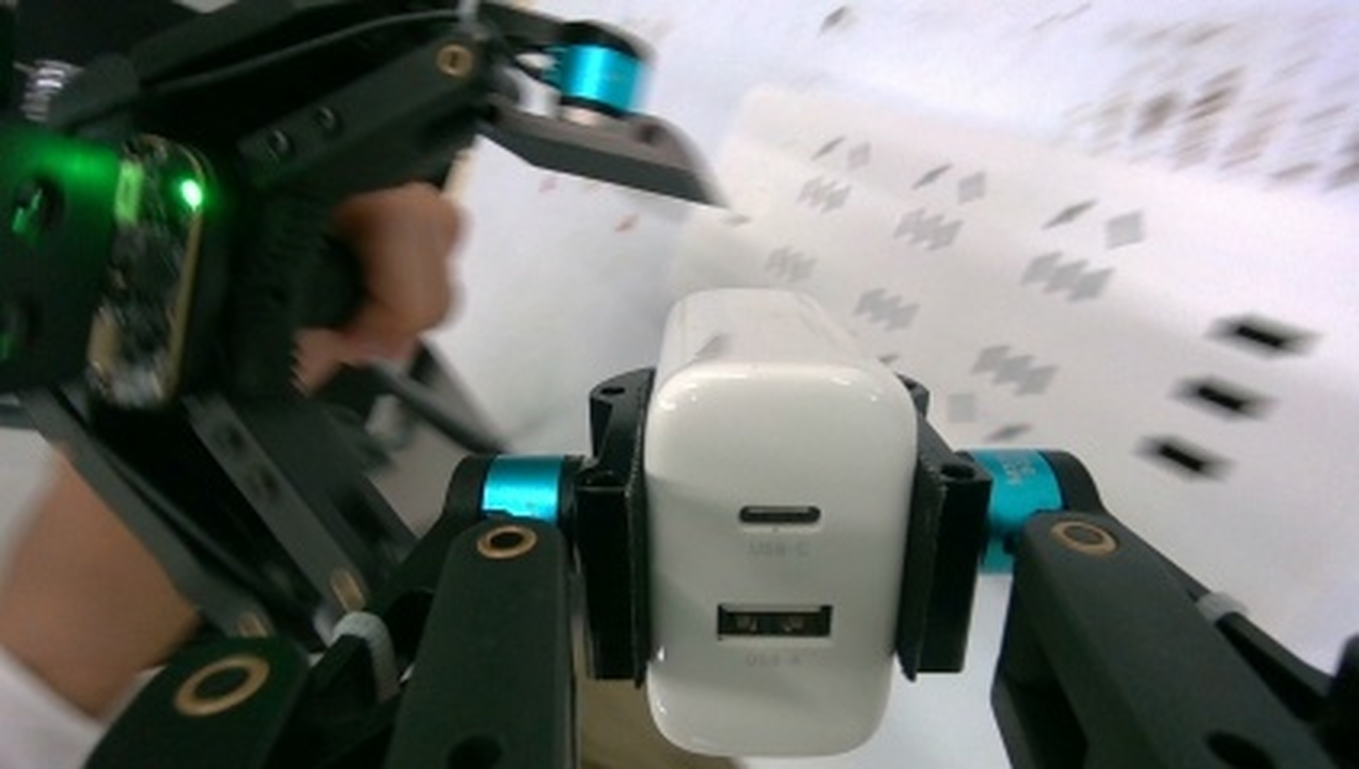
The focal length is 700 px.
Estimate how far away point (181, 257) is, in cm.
12.8
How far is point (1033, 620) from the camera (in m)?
0.068
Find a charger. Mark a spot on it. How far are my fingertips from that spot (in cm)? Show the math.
Where the fingertips would meet: pixel (733, 424), depth ≈ 11.2 cm
Charger: pixel (780, 414), depth ≈ 7.7 cm
Ahead = object depth - fingertip depth = 7.7 - 11.2 = -3.5 cm
Right of the fingertips ≈ 0.2 cm
Down from the fingertips ≈ -0.3 cm
Straight-line distance = √(ahead² + right² + down²) = √((-3.5)² + 0.2² + (-0.3)²) = 3.5 cm
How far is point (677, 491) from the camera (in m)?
0.080
